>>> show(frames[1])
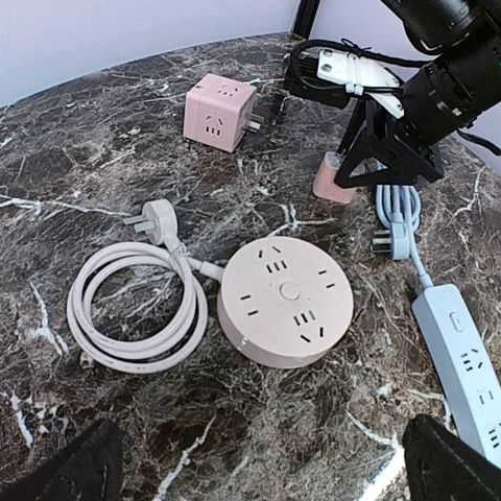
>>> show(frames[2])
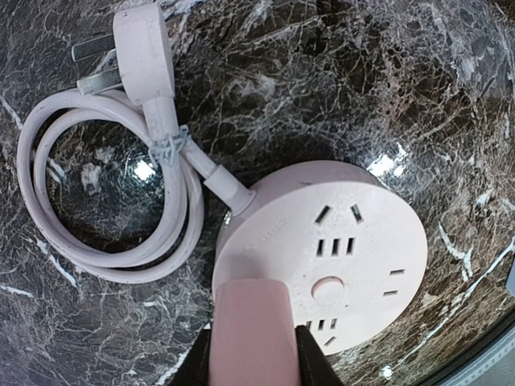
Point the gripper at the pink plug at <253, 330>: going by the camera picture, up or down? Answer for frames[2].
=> Nudge it up.
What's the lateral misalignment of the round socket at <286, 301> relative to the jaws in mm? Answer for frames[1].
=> Should be 16 mm right.
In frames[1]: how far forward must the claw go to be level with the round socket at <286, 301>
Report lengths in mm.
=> 156 mm along the approach axis.
